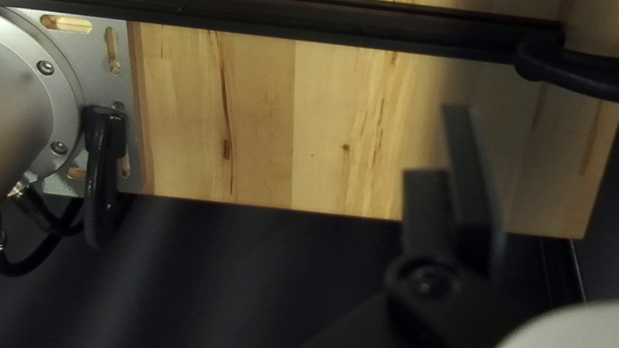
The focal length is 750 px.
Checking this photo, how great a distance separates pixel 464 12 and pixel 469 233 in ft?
1.028

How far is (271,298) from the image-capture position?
64.3 cm

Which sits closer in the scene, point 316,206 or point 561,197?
point 561,197

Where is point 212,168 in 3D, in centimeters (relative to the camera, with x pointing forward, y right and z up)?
(48.6, -6.0, 0.4)

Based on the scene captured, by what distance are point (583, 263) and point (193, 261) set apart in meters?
0.356

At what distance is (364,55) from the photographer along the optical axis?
423 mm

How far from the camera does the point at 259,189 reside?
492 millimetres

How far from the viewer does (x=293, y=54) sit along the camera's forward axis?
0.429m

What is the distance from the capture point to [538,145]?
1.452 ft

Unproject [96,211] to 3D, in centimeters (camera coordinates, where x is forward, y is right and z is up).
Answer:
(48.1, -13.0, -2.2)

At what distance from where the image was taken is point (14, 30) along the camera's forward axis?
17.05 inches

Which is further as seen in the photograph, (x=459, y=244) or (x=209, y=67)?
(x=209, y=67)

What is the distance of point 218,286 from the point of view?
656 millimetres

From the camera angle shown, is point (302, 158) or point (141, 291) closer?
point (302, 158)

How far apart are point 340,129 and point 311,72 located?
1.65 inches

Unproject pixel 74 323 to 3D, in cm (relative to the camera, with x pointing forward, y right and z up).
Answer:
(63.8, -18.8, -12.0)

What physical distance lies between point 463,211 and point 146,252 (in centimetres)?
59.9

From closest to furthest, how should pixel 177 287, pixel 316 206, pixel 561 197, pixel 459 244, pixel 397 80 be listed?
pixel 459 244 → pixel 397 80 → pixel 561 197 → pixel 316 206 → pixel 177 287

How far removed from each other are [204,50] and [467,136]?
0.327 m

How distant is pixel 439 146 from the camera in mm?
453

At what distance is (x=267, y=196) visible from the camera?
495 mm

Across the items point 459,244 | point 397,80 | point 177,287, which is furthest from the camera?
point 177,287

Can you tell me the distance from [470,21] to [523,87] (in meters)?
0.054
